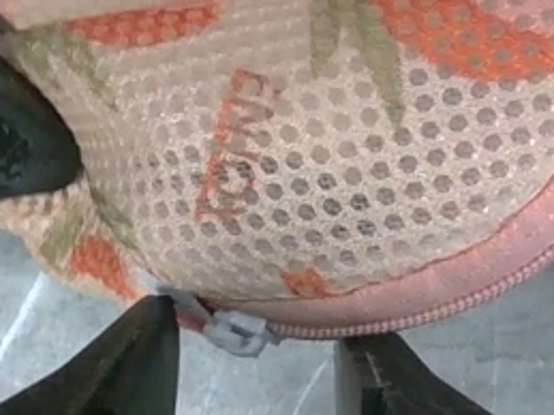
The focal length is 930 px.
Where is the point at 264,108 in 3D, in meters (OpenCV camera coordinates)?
(-0.002, -0.013, 0.122)

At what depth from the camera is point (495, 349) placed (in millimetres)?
230

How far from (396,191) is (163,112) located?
1.34 inches

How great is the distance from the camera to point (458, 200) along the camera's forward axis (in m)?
0.117

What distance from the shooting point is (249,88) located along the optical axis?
0.405 feet

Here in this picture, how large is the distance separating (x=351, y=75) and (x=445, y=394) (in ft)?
0.141

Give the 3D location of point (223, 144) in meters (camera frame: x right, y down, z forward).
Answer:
(-0.007, -0.008, 0.124)

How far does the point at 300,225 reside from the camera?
0.122m

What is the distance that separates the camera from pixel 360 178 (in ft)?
0.390

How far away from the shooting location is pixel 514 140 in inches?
4.53

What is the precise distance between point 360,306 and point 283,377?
0.120 meters

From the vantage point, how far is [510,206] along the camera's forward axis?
0.116 m

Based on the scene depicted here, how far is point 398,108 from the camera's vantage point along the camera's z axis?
4.63 inches

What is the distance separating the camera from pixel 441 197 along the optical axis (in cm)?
11.7

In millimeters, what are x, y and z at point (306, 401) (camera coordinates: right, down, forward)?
(8, 50, 240)

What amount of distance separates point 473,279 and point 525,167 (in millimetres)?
16

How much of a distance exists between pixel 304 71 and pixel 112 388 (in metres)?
0.048

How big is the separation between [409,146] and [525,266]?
0.071 ft
